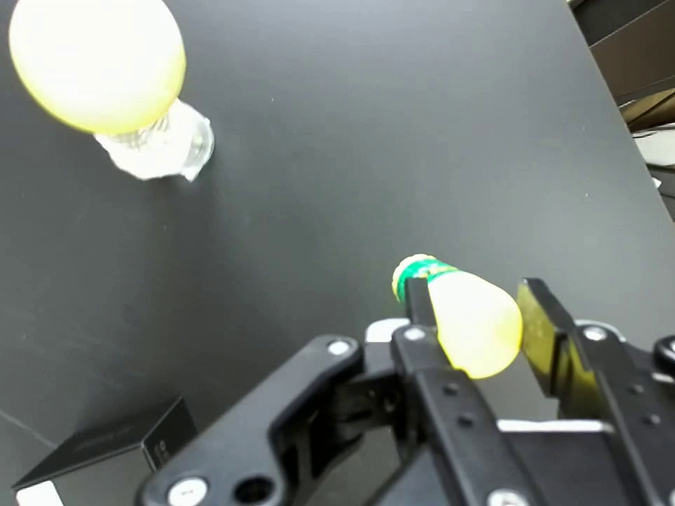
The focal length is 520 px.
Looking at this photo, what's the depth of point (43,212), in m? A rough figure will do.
0.42 m
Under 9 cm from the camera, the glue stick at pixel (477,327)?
No
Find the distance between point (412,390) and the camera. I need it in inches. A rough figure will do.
4 in
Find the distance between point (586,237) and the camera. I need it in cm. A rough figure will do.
40 cm
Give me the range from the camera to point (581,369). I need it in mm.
110 mm
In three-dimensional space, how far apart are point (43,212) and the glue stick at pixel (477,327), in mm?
371 mm
